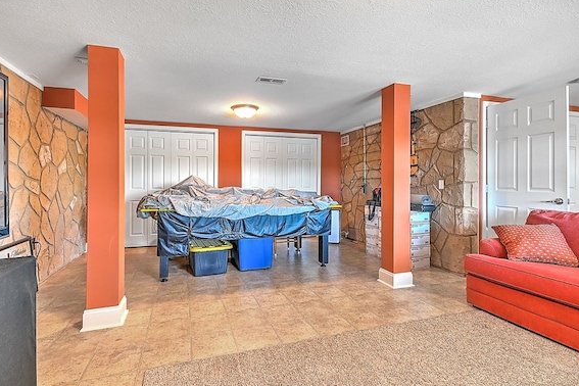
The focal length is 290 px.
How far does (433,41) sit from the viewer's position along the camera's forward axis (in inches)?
96.6

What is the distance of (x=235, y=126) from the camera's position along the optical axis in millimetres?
5895

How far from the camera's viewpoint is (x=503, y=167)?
3947 millimetres

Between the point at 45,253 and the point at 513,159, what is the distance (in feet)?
19.7

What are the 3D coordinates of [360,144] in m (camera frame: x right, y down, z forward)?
(1.46, -1.00, 6.03)

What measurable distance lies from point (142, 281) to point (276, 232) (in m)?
1.77

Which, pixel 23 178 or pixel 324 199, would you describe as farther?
pixel 324 199

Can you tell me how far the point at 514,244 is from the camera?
277 cm

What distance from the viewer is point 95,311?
2.36 meters

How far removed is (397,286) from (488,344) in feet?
4.05

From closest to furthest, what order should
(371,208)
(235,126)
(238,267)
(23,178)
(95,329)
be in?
(95,329)
(23,178)
(238,267)
(371,208)
(235,126)

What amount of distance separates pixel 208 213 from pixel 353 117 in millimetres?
3253

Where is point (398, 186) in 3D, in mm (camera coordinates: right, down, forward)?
(1265, -80, 3443)

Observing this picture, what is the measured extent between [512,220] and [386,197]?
173 cm

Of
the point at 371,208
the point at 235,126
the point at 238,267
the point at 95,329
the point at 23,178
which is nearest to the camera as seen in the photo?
the point at 95,329

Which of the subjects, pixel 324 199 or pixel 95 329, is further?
pixel 324 199

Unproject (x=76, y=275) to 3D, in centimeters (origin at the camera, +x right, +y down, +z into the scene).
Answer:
(-278, 107, 370)

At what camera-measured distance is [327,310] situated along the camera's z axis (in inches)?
110

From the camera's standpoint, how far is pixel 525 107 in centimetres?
361

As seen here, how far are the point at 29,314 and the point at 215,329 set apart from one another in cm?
152

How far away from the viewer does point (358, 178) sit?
614cm

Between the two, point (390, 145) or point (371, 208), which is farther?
point (371, 208)

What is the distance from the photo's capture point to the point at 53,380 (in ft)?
5.73
